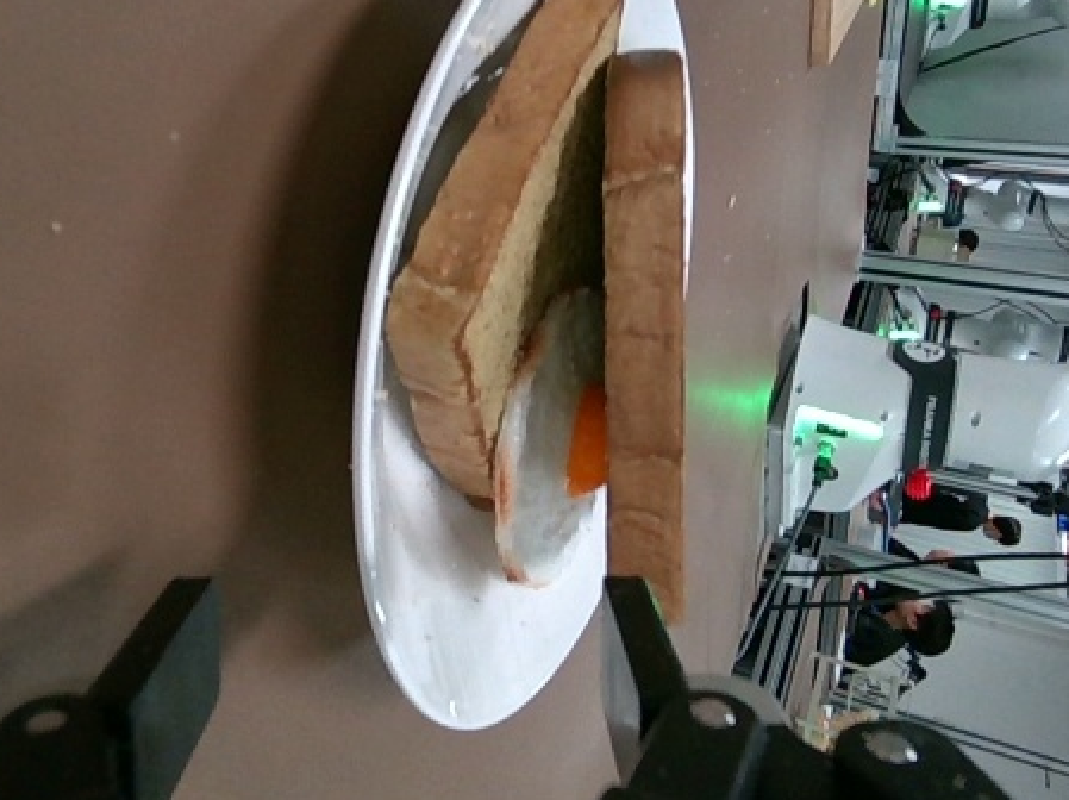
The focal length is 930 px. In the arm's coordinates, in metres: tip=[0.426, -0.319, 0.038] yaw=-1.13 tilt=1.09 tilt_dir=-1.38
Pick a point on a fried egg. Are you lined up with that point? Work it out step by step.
Fried egg: pixel (551, 448)
Where the gripper would land if lowered vertically: (357, 598)
Error right in the picture ≈ 0.089 m
Error up in the picture ≈ -0.013 m, ignoring height (the point only appears above the landing spot because of the viewpoint)
Picture right, in the arm's axes = (cos(yaw), sin(yaw)) = (cos(-1.13), sin(-1.13)) = (0.427, -0.904)
Picture up, in the arm's axes = (-sin(yaw), cos(yaw)) = (0.904, 0.427)
Move = error right × picture right + error up × picture up = 0.089 × (0.427, -0.904) + (-0.013) × (0.904, 0.427) = (0.026, -0.086) m
Target = tip + move = (0.426, -0.319) + (0.026, -0.086) = (0.452, -0.405) m
Length of the move = √(0.026² + (-0.086)²) = 0.090 m
Lined up (within 0.02 m)? 0.090 ≥ 0.02, so no
